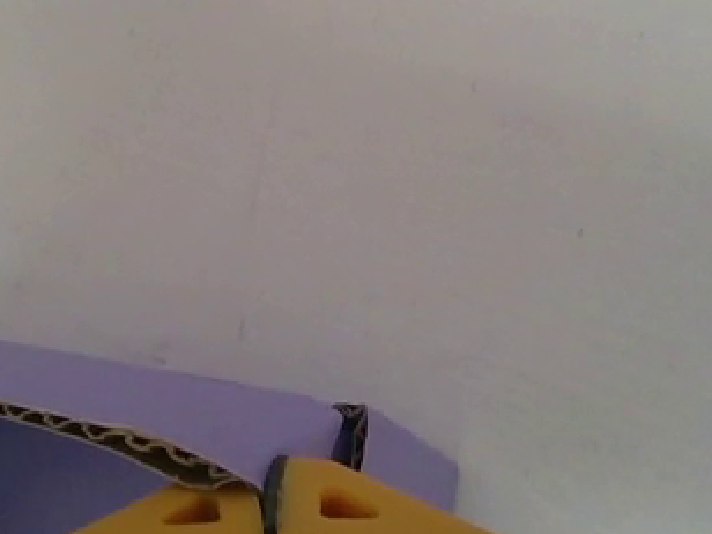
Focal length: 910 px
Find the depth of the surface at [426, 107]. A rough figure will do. About 0.24 meters
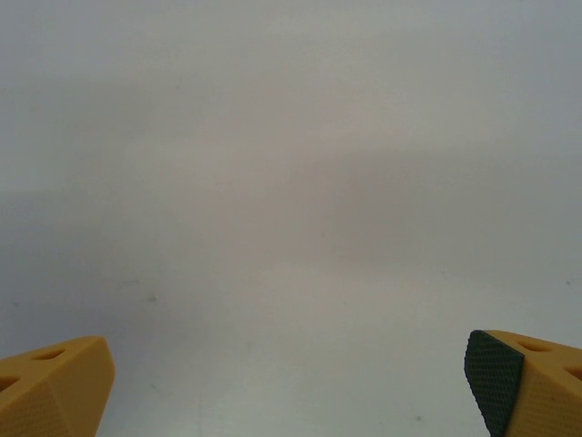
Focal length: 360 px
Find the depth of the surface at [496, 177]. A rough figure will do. About 0.27 meters
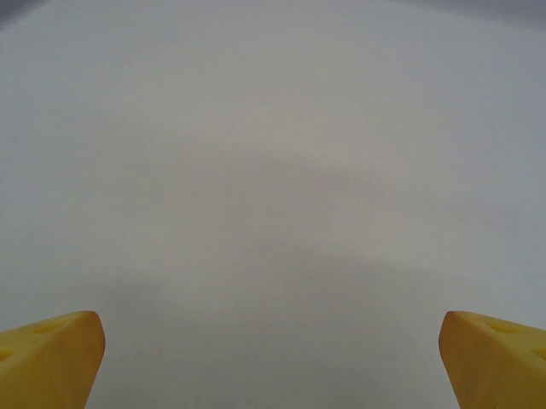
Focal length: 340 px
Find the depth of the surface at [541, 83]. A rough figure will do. About 0.27 meters
